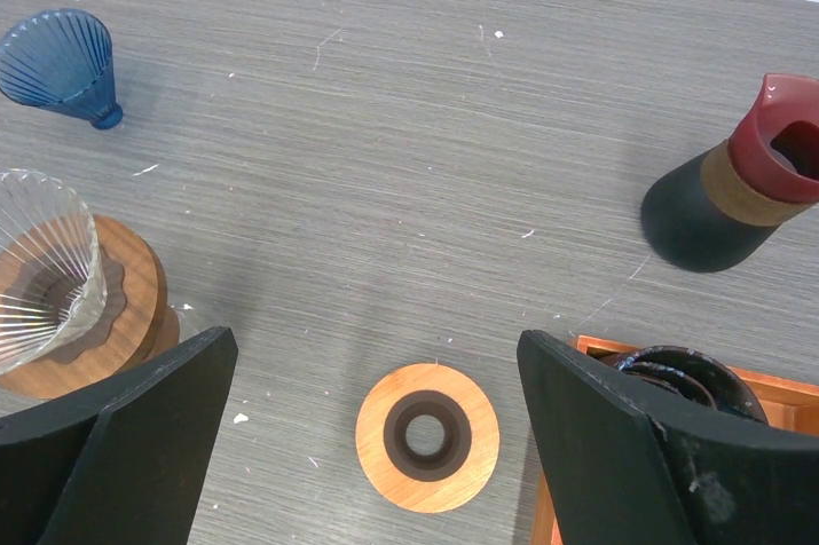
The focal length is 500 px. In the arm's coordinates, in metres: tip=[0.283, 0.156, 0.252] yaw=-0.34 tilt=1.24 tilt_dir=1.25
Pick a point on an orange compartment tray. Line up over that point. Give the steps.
Orange compartment tray: at (818, 411)
Where the gripper would land: (393, 415)
Error right in the picture ≈ 0.290 m
Error up in the picture ≈ 0.000 m
Picture right, in the arm's axes = (cos(yaw), sin(yaw)) = (cos(-0.34), sin(-0.34)) = (0.943, -0.333)
Picture up, in the arm's axes = (-sin(yaw), cos(yaw)) = (0.333, 0.943)
Move = error right * picture right + error up * picture up = 0.290 * (0.943, -0.333) + 0.000 * (0.333, 0.943) = (0.273, -0.097) m
Target = tip + move = (0.283, 0.156) + (0.273, -0.097) = (0.556, 0.059) m
Distance to move = sqrt(0.273^2 + (-0.097)^2) = 0.290 m
Already lined up (within 0.02 m)? 0.290 >= 0.02, so no
